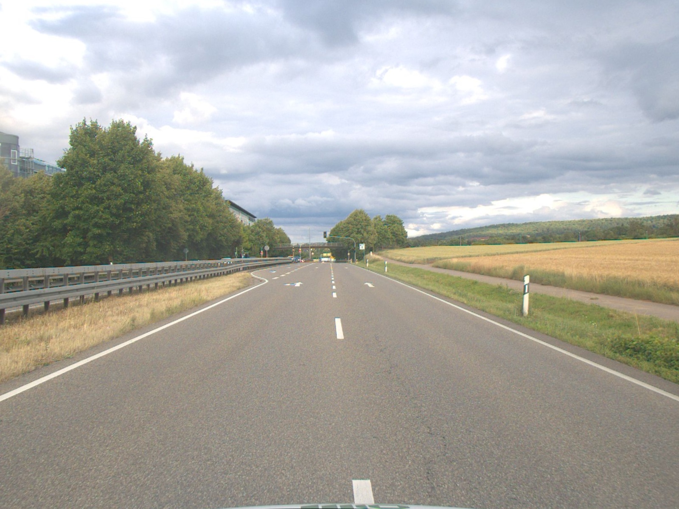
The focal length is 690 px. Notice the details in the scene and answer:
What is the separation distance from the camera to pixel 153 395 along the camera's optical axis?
7.29 m

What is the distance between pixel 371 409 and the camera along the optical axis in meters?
6.76

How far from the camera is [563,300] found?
2858 cm

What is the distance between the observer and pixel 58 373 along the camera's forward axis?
27.8 ft

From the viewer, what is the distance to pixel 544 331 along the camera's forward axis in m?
14.0

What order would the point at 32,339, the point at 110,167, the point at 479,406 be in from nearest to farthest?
the point at 479,406, the point at 32,339, the point at 110,167

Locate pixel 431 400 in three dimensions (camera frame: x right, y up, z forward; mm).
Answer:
(967, -1460, 7245)

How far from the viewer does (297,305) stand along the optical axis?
1991cm

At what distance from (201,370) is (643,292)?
25699 mm

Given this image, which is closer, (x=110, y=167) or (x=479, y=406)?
(x=479, y=406)

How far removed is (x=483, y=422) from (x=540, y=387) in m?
1.94

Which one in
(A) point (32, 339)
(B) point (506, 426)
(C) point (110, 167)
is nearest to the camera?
(B) point (506, 426)

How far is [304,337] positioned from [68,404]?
238 inches

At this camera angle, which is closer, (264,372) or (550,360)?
(264,372)

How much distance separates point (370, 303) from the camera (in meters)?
21.1

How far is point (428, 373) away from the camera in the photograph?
884 centimetres

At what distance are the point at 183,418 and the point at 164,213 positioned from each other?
211 ft

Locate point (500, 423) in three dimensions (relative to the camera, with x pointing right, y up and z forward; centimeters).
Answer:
(147, -148, 635)

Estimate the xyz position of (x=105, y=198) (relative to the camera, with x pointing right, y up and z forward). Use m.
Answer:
(-19.47, 4.44, 56.26)

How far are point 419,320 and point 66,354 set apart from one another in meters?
8.42

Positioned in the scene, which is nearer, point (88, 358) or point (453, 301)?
point (88, 358)

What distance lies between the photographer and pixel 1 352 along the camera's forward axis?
1022cm

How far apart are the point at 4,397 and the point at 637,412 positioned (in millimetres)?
6427
